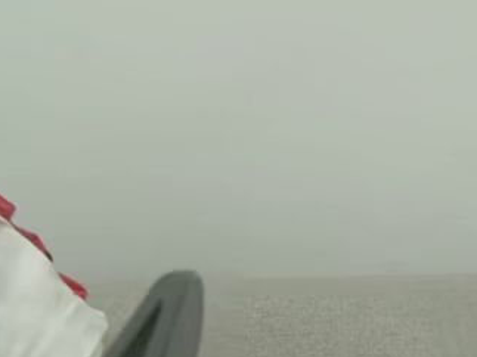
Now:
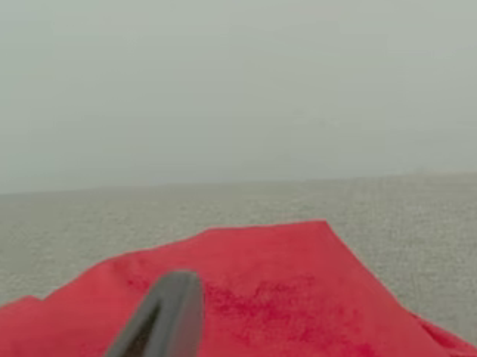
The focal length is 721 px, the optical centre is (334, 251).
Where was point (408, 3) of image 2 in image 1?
[381, 96]
